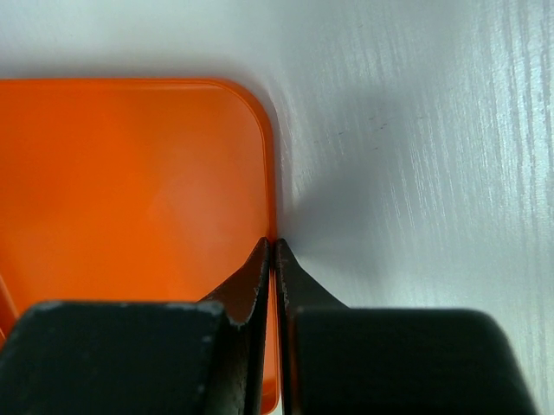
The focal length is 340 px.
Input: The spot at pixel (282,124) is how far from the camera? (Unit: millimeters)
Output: 127 millimeters
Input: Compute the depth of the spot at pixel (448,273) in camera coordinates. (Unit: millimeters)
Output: 127 millimeters
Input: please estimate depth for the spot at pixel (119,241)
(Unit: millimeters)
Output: 173 millimeters
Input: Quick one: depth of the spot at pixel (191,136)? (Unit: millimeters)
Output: 139 millimeters
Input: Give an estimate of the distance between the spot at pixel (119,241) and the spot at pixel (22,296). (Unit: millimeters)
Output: 95 millimeters
